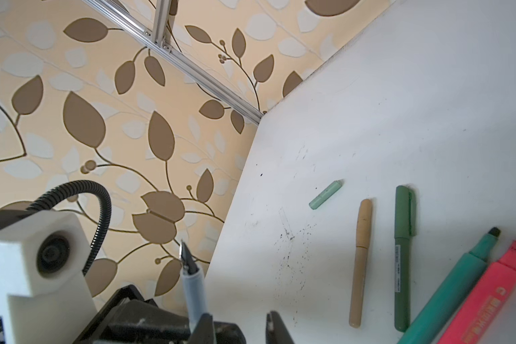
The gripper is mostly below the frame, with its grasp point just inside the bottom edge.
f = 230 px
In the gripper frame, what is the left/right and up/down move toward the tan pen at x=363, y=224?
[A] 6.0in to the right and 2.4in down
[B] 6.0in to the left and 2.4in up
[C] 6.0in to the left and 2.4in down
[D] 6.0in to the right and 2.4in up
A
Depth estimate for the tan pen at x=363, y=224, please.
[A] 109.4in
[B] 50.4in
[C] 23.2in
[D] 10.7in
D
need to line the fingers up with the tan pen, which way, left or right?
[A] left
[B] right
B
